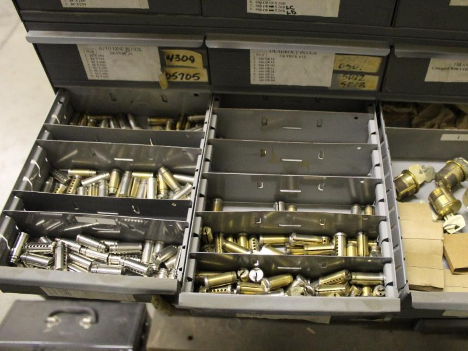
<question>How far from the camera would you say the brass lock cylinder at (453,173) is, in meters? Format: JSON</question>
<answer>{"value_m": 0.794}</answer>
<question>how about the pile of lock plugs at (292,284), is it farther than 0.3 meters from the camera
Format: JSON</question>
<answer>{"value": true}</answer>
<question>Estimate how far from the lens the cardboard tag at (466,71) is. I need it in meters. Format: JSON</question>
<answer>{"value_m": 0.748}</answer>
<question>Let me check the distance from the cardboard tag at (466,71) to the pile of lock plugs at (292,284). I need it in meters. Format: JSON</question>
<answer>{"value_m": 0.339}</answer>
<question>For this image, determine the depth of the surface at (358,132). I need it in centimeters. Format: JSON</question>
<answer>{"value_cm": 81.8}</answer>
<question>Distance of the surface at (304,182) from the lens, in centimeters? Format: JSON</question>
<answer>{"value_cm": 75.9}</answer>
